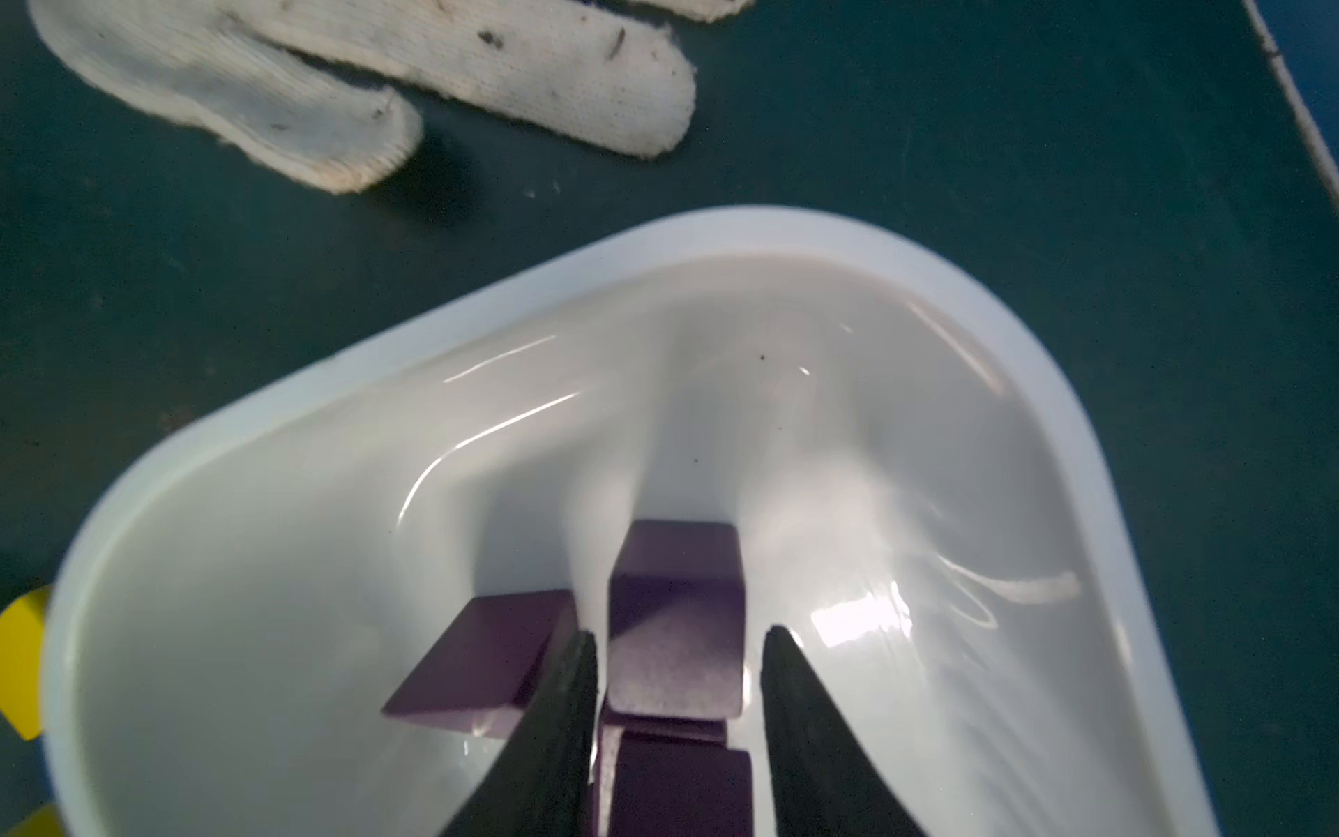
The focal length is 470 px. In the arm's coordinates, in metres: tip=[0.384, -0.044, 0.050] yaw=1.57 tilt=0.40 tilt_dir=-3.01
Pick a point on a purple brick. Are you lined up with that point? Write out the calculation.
Purple brick: at (677, 653)
Going straight down, the gripper lands at: (673, 652)
Offset right in the picture ~ 0.001 m
Offset up in the picture ~ -0.001 m
Picture right, in the arm's axes = (cos(yaw), sin(yaw)) = (cos(1.57), sin(1.57)) = (0.001, 1.000)
Picture up, in the arm's axes = (-sin(yaw), cos(yaw)) = (-1.000, 0.001)
Move = offset right * picture right + offset up * picture up = 0.001 * (0.001, 1.000) + (-0.001) * (-1.000, 0.001) = (0.001, 0.001) m
Target = tip + move = (0.384, -0.044) + (0.001, 0.001) = (0.385, -0.043) m
Length of the move = sqrt(0.001**2 + 0.001**2) = 0.001 m
Lined up (within 0.02 m)? 0.001 < 0.02, so yes
